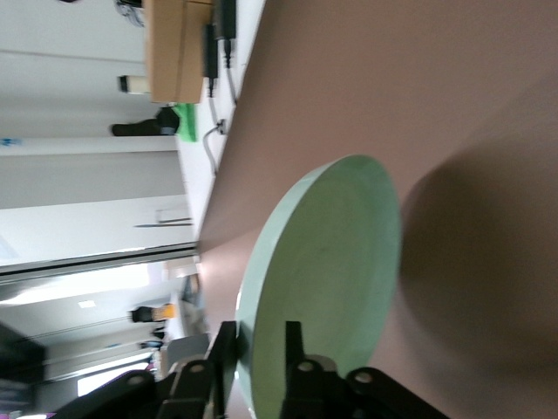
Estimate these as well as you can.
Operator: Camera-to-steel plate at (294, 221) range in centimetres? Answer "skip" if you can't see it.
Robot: skip
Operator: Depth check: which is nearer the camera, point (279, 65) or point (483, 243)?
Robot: point (483, 243)
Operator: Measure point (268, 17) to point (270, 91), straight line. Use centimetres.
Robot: 9.8 cm
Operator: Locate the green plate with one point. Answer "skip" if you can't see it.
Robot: (331, 263)
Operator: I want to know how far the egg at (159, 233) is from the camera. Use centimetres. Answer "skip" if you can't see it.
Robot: skip
